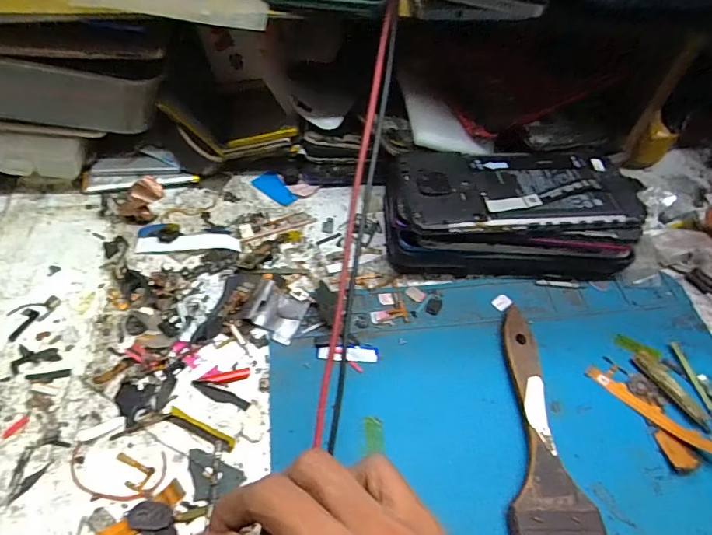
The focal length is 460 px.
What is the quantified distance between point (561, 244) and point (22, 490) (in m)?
0.334

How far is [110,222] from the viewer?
1.107 ft

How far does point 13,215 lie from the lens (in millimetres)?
336

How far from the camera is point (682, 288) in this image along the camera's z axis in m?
0.338

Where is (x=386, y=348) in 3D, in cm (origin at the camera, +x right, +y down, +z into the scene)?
(1.9, 5.1, 28.9)

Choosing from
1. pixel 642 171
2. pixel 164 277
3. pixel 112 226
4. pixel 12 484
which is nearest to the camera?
pixel 12 484

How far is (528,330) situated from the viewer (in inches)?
11.73

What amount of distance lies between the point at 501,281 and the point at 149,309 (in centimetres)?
23.9

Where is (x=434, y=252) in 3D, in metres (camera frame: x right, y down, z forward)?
(0.052, -0.010, 0.306)

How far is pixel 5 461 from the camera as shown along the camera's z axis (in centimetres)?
23.6

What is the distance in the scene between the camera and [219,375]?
27.2cm

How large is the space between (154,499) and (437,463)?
0.483 feet

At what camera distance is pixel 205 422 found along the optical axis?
0.255 m

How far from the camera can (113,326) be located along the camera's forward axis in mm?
288

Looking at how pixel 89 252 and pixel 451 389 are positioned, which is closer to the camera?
pixel 451 389

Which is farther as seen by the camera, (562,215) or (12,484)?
(562,215)

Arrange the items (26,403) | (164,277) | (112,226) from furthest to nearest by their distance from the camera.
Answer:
(112,226)
(164,277)
(26,403)

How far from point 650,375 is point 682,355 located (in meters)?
0.030

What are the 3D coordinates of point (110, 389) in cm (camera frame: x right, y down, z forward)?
(-14.0, 7.0, 26.3)

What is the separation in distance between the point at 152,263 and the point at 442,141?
21.9 cm

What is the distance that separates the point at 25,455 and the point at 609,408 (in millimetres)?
327

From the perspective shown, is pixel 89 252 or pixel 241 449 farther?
pixel 89 252

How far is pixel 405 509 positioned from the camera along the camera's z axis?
0.182 meters
